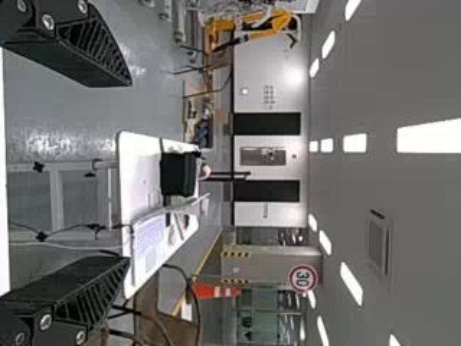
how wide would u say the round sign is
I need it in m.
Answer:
Probably around 0.42 meters.
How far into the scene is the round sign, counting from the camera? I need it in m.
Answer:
Its depth is about 4.79 meters.
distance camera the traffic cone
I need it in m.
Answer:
Looks like 4.73 meters.
